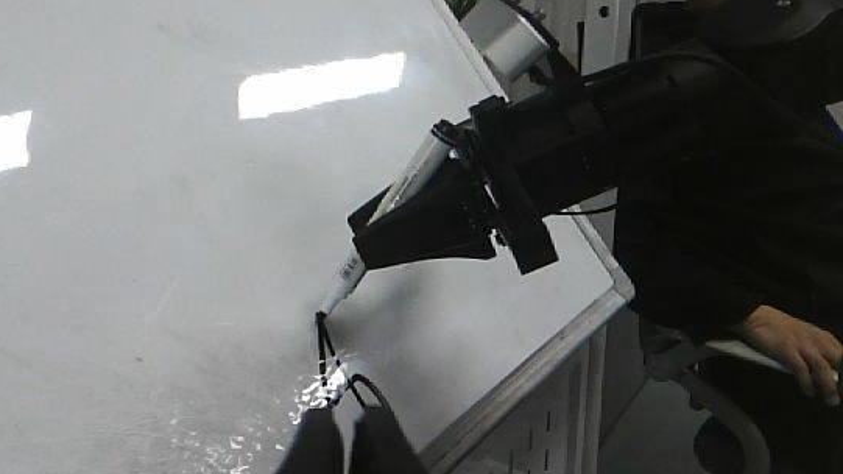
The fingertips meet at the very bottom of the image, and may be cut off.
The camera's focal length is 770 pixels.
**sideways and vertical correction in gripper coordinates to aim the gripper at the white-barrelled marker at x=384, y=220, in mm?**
25 millimeters right; 61 millimeters down

